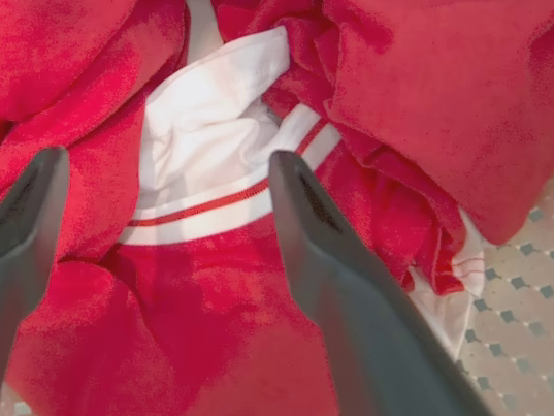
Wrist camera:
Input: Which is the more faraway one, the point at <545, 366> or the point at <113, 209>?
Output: The point at <545, 366>.
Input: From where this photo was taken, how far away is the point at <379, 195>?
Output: 7.9 inches.
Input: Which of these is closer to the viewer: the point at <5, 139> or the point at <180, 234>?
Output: The point at <5, 139>.
